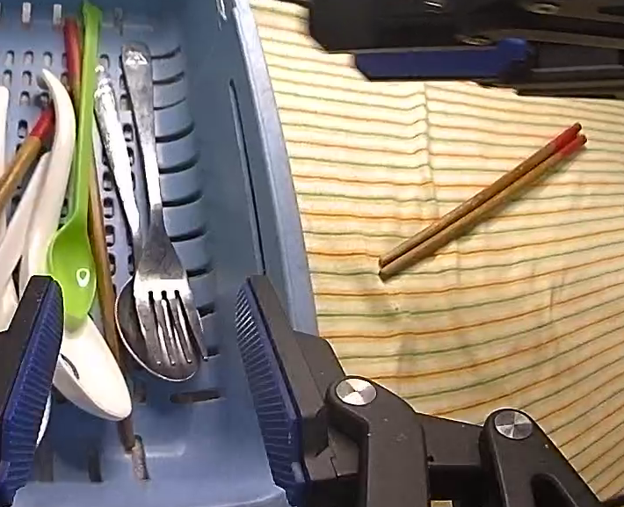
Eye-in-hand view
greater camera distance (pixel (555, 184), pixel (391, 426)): pixel (555, 184)
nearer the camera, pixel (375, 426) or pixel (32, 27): pixel (375, 426)
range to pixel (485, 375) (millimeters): 249
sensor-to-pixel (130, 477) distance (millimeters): 185
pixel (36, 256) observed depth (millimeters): 190
